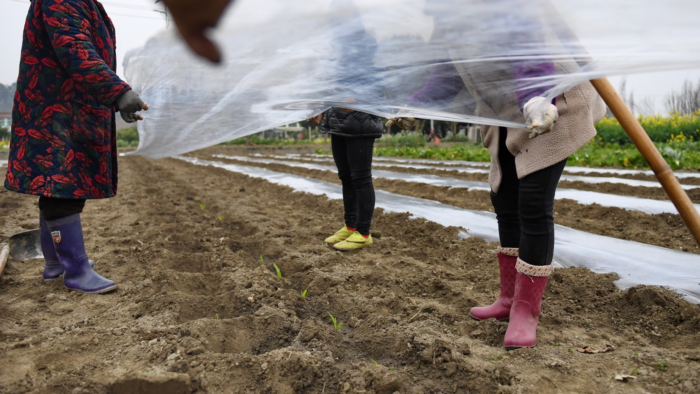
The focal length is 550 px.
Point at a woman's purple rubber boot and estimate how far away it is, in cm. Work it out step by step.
Pixel: (75, 256)
Opposite edges: (56, 219), (93, 292)
Apparent span = sqrt((93 - 56)^2 + (292 - 219)^2) = 82 px
True span ≈ 38.7 cm
Distance from the camera = focal length * true span / apparent span = 550 * 38.7 / 82 = 259.6 cm
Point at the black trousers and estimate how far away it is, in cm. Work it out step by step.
Pixel: (525, 207)
Opposite edges: (506, 129), (535, 263)
Apparent span = sqrt((535 - 506)^2 + (263 - 129)^2) = 137 px
True span ≈ 49.9 cm
Distance from the camera = focal length * true span / apparent span = 550 * 49.9 / 137 = 200.3 cm
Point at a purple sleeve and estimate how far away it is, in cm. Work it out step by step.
Pixel: (439, 85)
Opposite edges: (409, 102), (457, 71)
Apparent span = sqrt((457 - 409)^2 + (102 - 71)^2) = 57 px
True span ≈ 20.7 cm
Distance from the camera = focal length * true span / apparent span = 550 * 20.7 / 57 = 199.7 cm
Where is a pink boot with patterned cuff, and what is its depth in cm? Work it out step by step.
Pixel: (526, 305)
Opposite edges: (517, 348), (535, 265)
Apparent span = sqrt((535 - 517)^2 + (348 - 265)^2) = 85 px
True span ≈ 31.2 cm
Distance from the camera = focal length * true span / apparent span = 550 * 31.2 / 85 = 201.9 cm
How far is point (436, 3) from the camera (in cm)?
153.8
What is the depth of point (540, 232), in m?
1.982
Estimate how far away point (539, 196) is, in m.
1.962
